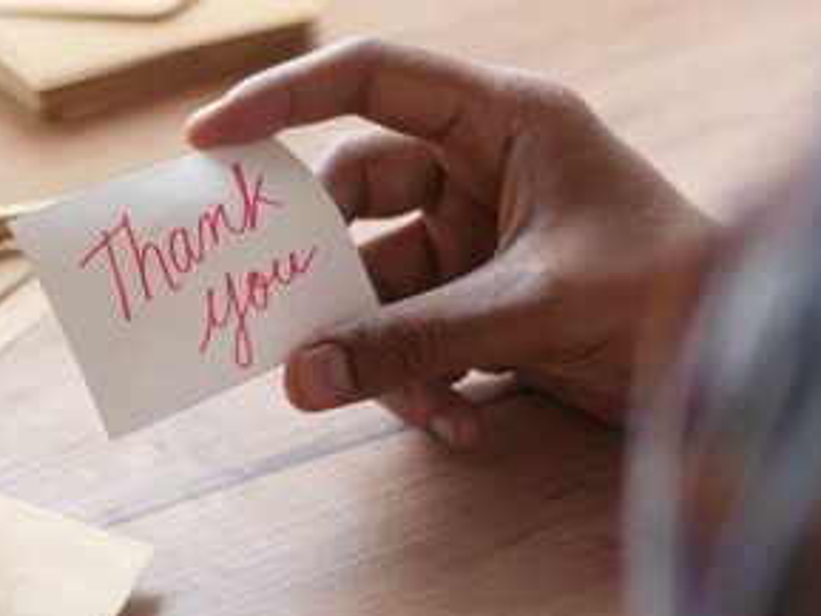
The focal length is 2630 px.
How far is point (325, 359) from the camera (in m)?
0.70
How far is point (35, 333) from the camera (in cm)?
77.9
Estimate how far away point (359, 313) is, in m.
0.71
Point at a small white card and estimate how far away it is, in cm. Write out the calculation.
Location: (194, 276)
Opposite edges: (61, 316), (348, 231)
Size in pixels = sqrt((348 - 61)^2 + (316 - 231)^2) = 299 px
Physical size ≈ 8.0 cm
Distance = focal length * physical size / size in pixels = 2630 * 8.0 / 299 = 70.4 cm
